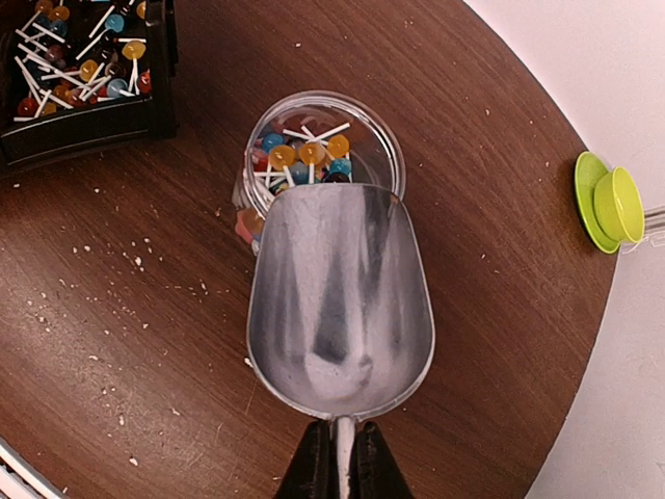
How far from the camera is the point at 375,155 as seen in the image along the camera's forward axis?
0.670ft

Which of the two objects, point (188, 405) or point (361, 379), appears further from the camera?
point (188, 405)

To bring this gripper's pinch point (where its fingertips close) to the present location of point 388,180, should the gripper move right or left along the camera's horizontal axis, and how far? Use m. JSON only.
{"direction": "right", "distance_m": 0.027}

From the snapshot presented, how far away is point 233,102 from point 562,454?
543 millimetres

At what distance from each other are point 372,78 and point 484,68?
0.181m

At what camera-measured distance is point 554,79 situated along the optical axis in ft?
1.378

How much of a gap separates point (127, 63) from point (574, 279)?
510 millimetres

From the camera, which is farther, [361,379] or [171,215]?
[171,215]

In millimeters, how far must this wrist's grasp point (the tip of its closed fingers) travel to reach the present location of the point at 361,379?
18

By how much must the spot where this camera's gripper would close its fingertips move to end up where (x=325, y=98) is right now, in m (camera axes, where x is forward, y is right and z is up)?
(0.087, -0.008, 0.135)

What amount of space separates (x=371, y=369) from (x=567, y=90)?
538 millimetres

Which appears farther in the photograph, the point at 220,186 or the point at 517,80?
the point at 517,80

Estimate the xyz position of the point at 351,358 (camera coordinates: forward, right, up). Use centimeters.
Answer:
(10.6, 0.4, -3.4)

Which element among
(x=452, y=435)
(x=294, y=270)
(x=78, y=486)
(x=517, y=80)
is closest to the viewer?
(x=294, y=270)

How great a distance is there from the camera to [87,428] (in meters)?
0.181

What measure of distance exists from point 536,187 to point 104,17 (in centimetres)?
46.3

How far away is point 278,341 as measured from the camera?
0.105 metres

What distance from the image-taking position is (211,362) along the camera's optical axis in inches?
8.79

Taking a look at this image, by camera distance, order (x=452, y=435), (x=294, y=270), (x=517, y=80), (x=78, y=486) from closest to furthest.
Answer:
(x=294, y=270) < (x=78, y=486) < (x=452, y=435) < (x=517, y=80)

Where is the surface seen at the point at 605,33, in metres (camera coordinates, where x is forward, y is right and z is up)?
(0.318, 0.361, 0.288)

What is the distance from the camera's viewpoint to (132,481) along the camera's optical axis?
0.184m

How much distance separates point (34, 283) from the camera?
0.600ft

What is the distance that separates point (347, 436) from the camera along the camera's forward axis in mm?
77

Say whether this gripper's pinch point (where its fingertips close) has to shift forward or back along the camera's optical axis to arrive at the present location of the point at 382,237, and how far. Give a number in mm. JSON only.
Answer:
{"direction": "forward", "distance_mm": 40}

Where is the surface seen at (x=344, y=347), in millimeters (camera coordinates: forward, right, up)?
(108, 2, -32)

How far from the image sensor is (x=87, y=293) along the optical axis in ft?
0.650

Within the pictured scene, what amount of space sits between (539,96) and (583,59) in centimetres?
9.2
